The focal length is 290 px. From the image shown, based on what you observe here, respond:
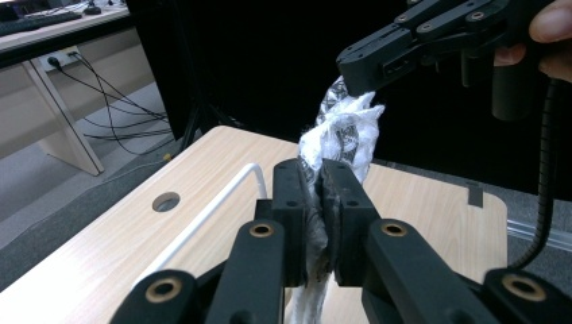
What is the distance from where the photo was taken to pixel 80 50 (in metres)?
1.360

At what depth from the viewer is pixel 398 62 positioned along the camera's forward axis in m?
0.161

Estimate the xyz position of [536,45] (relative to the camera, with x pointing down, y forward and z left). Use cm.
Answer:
(-6.8, 16.8, -14.4)

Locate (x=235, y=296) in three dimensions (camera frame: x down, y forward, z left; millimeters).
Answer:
(20, 44, 8)

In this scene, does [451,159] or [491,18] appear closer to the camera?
[491,18]

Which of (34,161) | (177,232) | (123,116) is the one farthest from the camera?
(123,116)

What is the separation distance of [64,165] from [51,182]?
0.500 ft

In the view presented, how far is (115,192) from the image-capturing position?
1476 mm

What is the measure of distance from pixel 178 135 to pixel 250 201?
3.959 feet

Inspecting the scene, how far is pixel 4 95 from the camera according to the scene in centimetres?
118.4

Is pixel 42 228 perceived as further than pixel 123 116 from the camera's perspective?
No

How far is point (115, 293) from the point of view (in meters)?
0.390

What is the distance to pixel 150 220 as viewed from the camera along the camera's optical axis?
1.600 feet

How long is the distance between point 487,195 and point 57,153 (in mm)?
2057

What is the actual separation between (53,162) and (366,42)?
2.111 metres

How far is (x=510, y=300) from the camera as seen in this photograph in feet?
0.149

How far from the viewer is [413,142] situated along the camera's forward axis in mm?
1068

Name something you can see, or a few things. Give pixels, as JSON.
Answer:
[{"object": "fabric", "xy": [340, 135]}]
